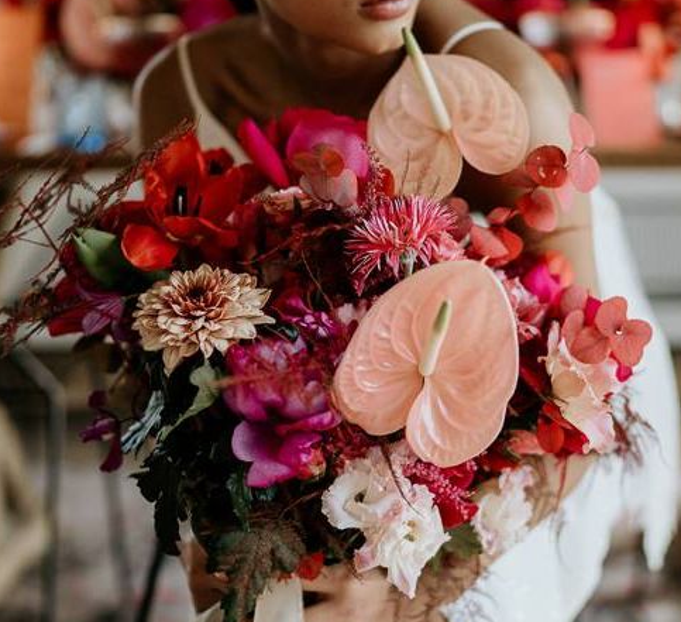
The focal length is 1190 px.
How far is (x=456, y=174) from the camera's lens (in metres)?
1.02

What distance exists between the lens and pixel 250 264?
0.95 meters

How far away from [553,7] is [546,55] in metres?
0.14

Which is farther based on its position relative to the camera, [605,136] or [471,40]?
[605,136]

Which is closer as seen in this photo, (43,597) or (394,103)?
(394,103)

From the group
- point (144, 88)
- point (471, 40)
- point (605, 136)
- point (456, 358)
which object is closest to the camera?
point (456, 358)

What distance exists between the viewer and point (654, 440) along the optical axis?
3.51ft

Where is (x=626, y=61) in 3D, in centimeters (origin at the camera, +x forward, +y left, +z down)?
(239, -57, -50)

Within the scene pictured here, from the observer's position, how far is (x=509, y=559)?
1.25 m

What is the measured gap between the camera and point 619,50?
97.3 inches

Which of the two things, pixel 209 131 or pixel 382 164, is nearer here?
pixel 382 164

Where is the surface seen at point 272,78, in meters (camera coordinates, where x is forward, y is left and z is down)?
(1.43, 0.08, -0.28)

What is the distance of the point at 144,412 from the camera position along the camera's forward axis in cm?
101

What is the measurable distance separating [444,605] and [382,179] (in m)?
0.43

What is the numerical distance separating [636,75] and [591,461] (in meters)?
1.41

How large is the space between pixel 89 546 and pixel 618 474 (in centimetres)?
176

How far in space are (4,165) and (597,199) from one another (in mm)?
1201

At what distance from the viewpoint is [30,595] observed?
8.79 ft

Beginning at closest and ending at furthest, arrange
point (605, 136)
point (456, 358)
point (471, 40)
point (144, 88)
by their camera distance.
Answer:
point (456, 358) < point (471, 40) < point (144, 88) < point (605, 136)

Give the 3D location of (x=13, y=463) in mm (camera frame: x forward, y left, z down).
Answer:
(2607, 724, 337)

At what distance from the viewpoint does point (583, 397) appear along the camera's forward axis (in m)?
0.95

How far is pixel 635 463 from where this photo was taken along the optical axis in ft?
3.63

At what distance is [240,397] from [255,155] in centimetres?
21
